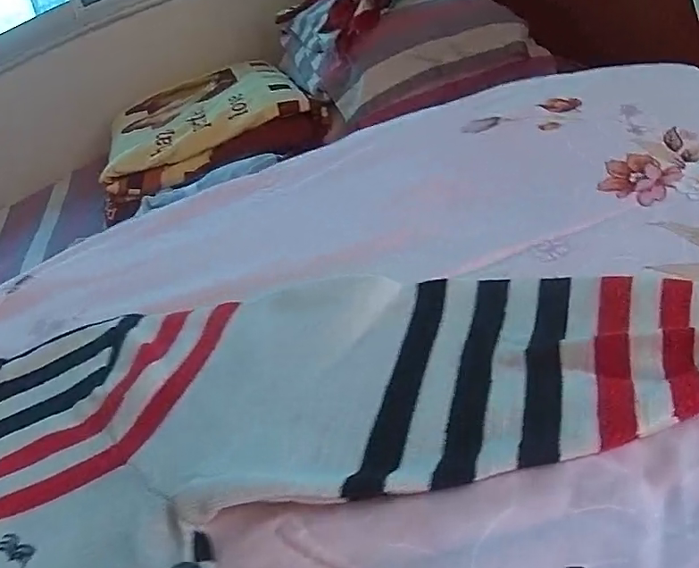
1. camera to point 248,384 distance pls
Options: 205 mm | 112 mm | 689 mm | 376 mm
376 mm
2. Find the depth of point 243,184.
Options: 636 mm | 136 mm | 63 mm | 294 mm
636 mm
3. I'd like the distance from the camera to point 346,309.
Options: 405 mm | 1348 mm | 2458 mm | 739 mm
405 mm
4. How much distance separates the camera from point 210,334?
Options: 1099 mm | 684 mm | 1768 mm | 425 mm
425 mm
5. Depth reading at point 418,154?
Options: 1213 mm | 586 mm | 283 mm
586 mm
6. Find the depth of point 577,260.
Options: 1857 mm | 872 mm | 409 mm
409 mm
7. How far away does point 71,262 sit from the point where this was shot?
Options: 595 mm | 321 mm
595 mm
